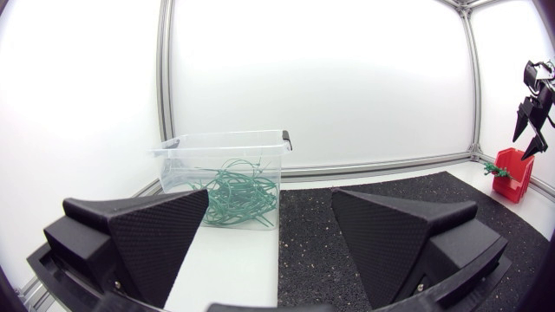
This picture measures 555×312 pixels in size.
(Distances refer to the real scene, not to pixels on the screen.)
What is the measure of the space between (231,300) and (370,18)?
0.82 m

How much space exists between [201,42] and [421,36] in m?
0.82

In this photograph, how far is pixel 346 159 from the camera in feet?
2.06

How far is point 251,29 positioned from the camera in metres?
0.55

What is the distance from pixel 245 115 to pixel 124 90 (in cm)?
37.6

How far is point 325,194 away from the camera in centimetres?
46.9

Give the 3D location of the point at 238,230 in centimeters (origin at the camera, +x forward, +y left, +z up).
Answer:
(36.5, 6.2, -17.9)

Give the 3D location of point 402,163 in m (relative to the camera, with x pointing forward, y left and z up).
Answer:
(0.576, -0.470, -0.077)

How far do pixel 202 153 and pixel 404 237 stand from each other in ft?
1.03

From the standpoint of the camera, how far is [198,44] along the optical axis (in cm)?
56.9

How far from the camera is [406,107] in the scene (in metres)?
0.58

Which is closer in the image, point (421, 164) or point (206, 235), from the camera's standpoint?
point (206, 235)

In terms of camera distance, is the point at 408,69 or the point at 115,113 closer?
the point at 115,113

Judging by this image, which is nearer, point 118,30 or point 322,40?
point 118,30

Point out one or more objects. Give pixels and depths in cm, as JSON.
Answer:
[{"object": "bin", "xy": [224, 177], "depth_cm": 33.7}]

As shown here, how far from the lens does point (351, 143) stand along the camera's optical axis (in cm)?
61.5

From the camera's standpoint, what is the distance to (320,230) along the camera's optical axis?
1.077 ft

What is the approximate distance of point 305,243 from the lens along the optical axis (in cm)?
29.6
